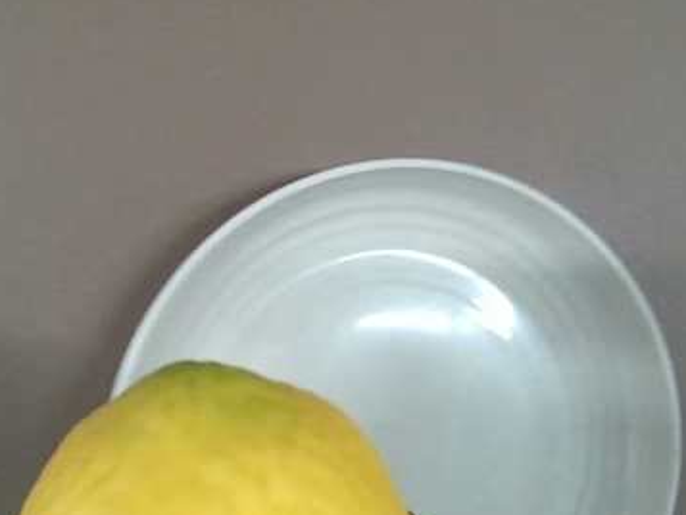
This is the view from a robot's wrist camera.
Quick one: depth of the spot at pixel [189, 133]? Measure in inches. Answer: 9.9 inches
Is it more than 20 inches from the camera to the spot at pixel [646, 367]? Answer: no
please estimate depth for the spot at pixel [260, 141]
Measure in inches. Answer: 10.2 inches
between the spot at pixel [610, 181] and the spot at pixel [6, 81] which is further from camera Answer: the spot at pixel [610, 181]
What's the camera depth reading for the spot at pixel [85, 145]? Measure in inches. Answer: 9.6 inches
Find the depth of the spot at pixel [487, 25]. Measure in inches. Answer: 11.0 inches
